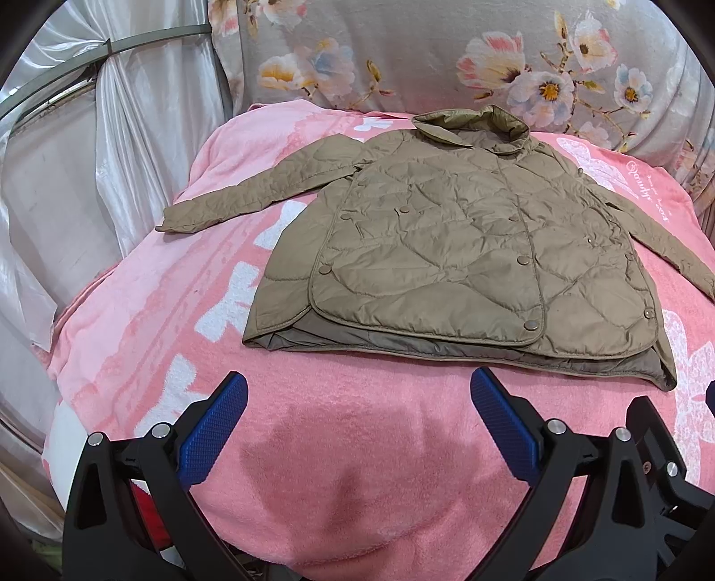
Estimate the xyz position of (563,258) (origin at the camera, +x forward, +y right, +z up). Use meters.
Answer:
(0.242, 0.231, 0.034)

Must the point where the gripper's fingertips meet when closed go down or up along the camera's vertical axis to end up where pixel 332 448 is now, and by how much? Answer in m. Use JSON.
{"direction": "down", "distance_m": 0.088}

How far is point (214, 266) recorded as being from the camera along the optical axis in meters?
0.346

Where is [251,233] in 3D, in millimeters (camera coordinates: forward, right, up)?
(386, -159, 84)

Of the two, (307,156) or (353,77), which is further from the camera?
(353,77)

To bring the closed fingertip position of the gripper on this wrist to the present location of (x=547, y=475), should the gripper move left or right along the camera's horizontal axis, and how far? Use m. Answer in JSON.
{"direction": "right", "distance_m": 0.048}

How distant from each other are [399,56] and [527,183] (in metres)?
0.448

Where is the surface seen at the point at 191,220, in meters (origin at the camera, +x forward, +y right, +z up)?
(0.426, -0.304, 0.127)

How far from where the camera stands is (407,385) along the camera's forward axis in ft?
0.704

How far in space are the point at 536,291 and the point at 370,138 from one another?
503mm

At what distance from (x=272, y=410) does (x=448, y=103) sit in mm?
771

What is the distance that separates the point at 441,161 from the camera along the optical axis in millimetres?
434

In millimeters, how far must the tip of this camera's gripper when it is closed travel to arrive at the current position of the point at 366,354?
110

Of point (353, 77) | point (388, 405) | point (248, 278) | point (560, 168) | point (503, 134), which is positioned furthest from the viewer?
point (353, 77)

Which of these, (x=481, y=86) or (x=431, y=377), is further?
(x=481, y=86)

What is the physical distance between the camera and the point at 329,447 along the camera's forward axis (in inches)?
7.33

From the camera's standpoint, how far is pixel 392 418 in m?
0.197

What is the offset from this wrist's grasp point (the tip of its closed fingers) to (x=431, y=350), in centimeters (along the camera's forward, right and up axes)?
(7.6, 5.8, -1.4)

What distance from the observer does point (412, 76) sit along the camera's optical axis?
533 mm

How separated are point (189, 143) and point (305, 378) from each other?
0.675 m

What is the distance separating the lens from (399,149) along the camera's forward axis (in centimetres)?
48.5

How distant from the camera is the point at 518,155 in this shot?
0.442 metres

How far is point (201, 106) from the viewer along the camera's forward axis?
53.0cm

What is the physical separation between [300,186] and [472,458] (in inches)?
17.61

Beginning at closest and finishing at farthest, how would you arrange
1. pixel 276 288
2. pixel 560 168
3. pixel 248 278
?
pixel 276 288 < pixel 248 278 < pixel 560 168

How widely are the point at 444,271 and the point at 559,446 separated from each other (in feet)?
0.727

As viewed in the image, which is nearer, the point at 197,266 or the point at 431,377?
the point at 431,377
